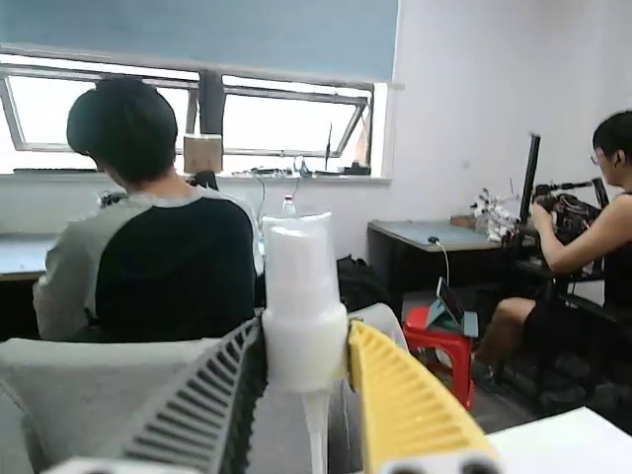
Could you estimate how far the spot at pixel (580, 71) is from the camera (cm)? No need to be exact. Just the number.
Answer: 281
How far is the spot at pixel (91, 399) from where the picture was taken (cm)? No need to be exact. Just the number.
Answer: 42
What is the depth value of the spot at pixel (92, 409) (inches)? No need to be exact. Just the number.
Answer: 17
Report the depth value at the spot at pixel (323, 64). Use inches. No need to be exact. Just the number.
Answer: 90
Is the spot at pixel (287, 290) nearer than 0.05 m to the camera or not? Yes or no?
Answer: No
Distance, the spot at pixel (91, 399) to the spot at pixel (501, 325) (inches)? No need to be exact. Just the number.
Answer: 72
